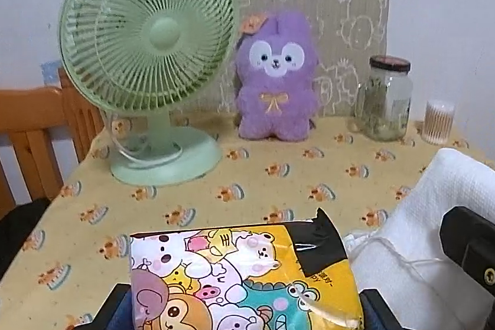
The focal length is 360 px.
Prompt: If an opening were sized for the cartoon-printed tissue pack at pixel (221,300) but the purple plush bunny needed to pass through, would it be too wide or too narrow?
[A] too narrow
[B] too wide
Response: A

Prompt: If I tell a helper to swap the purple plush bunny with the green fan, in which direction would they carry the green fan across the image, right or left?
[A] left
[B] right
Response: B

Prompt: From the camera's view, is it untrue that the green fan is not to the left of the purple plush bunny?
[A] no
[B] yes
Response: B

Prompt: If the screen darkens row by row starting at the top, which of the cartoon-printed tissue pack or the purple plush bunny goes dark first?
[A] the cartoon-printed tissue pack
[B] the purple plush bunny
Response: B

